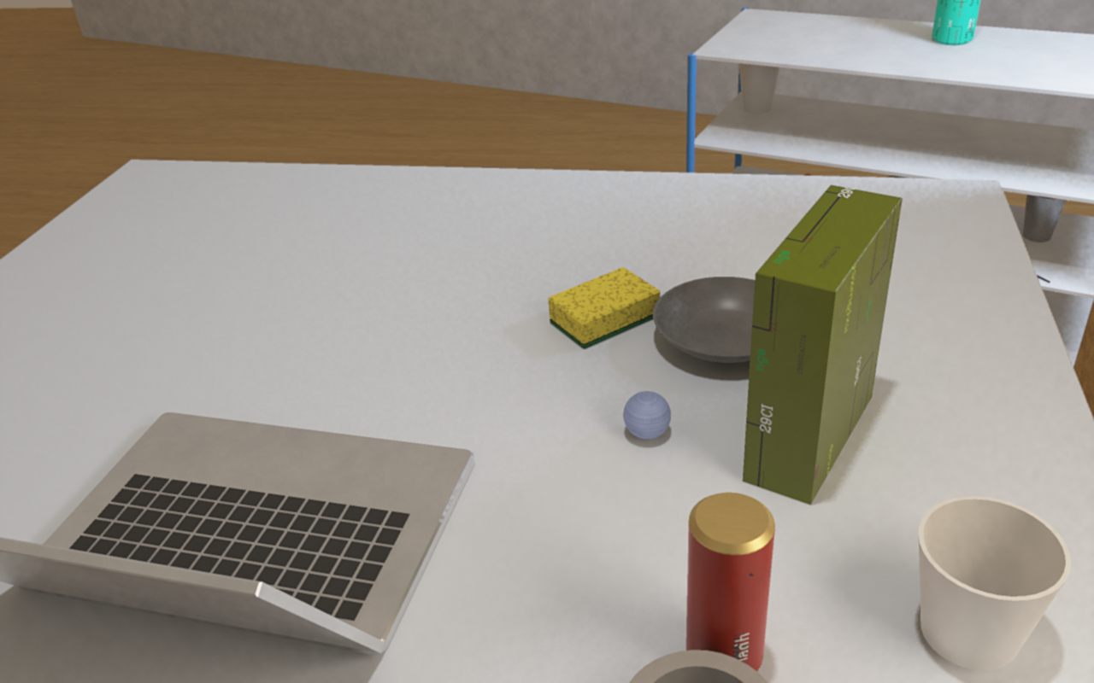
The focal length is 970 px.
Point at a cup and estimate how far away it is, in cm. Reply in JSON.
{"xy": [988, 563], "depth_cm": 68.2}
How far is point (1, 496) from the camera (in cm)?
86.8
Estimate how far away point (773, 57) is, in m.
1.68
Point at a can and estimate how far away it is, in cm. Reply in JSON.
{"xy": [729, 576], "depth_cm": 59.3}
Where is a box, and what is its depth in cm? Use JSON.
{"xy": [817, 339], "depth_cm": 70.3}
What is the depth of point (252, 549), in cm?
77.4
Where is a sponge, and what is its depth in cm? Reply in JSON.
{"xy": [602, 307], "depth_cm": 99.6}
